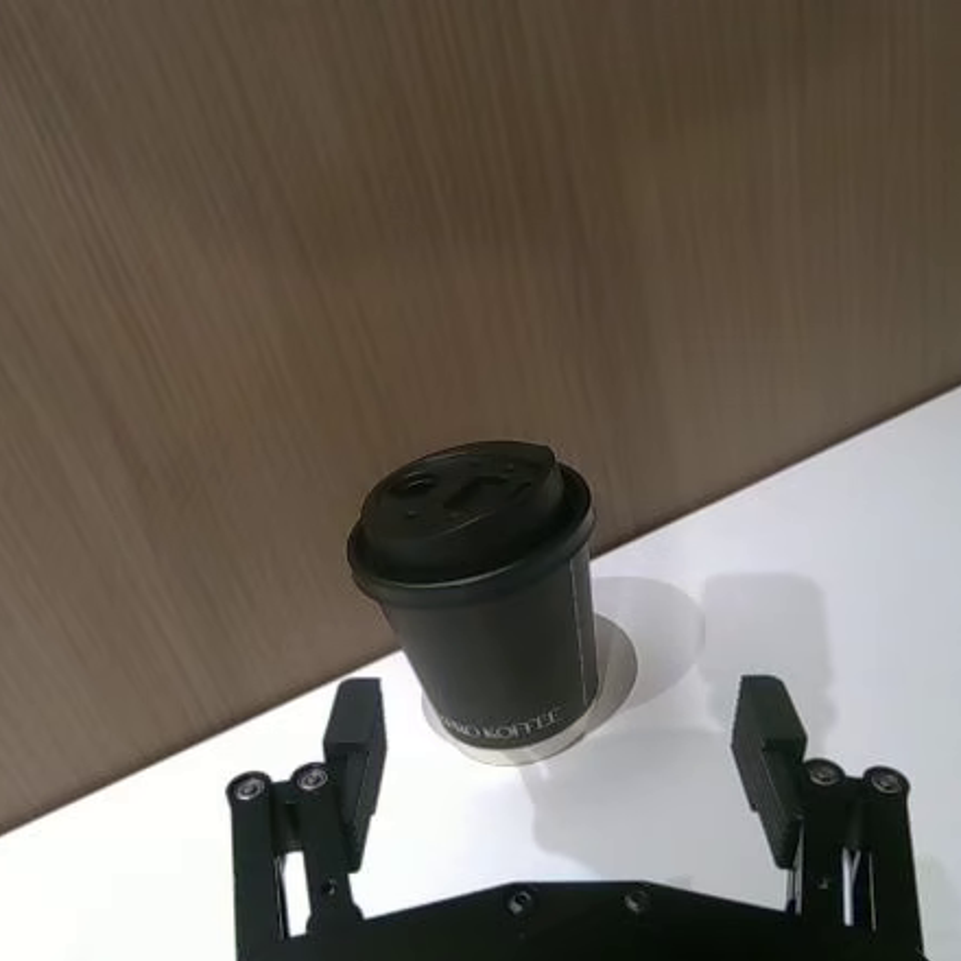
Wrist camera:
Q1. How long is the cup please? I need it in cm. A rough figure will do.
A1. 11

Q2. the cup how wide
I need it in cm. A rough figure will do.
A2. 7

